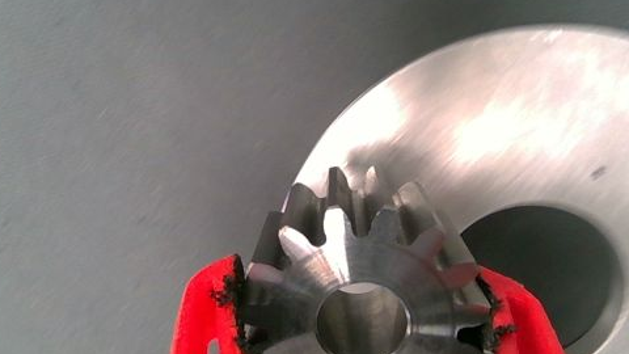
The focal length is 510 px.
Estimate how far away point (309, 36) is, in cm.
12.9
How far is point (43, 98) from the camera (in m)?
0.136
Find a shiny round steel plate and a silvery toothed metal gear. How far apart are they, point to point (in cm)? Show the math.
Shiny round steel plate: pixel (587, 121), depth ≈ 12.2 cm
Silvery toothed metal gear: pixel (363, 294), depth ≈ 8.5 cm
Gap across the image ≈ 6.6 cm
Depth gap = 12.2 - 8.5 = 3.7 cm
Straight-line distance = √(gap across the image² + depth gap²) = √(6.6² + 3.7²) = 7.6 cm
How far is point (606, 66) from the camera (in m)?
0.117
